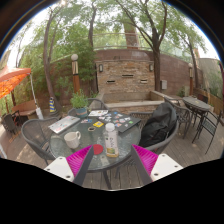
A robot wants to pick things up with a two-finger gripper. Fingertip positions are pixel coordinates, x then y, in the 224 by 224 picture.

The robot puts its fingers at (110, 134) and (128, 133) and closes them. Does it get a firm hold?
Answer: No

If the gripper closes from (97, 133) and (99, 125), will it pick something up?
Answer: No

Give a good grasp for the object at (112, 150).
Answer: [[100, 130], [118, 130]]

